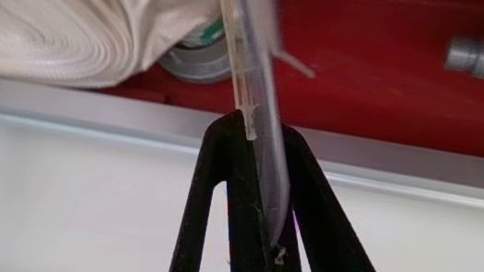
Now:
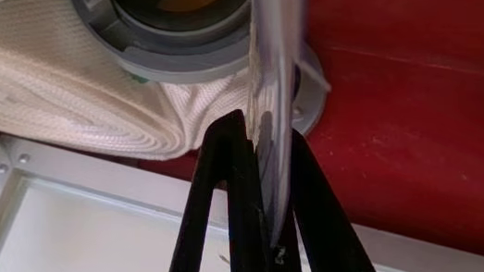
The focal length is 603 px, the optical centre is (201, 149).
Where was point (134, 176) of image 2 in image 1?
[88, 101]
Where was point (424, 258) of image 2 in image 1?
[361, 153]
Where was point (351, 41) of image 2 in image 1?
out of view
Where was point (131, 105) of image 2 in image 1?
out of view
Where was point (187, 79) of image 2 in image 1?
out of view
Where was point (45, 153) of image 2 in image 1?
out of view
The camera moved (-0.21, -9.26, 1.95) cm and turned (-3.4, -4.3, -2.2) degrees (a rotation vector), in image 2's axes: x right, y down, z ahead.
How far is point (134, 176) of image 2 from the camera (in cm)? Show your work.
Match in image 1: (88, 101)
Lens distortion: small
With the camera's turn undone = (88, 101) rotated by (3.4, 4.3, 2.2) degrees = (136, 62)
Parallax in y = 62 - 176 = -114 px
Pixels from centre = 62 - 149 = -87 px
Depth = (focal length * move down - pixels from centre * move ahead) / parallax = (603 * (-9.26) - (-87) * 1.95) / (-114) = (-5583.78 - (-169.65)) / (-114) = -5414.13 / (-114) = 47.5 cm
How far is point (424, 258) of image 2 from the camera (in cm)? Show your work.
Match in image 1: (361, 153)
Lens distortion: small
With the camera's turn undone = (361, 153) rotated by (3.4, 4.3, 2.2) degrees = (411, 124)
Parallax in y = 124 - 258 = -134 px
Pixels from centre = 124 - 149 = -25 px
Depth = (focal length * move down - pixels from centre * move ahead) / parallax = (603 * (-9.26) - (-25) * 1.95) / (-134) = (-5583.78 - (-48.75)) / (-134) = -5535.03 / (-134) = 41.3 cm
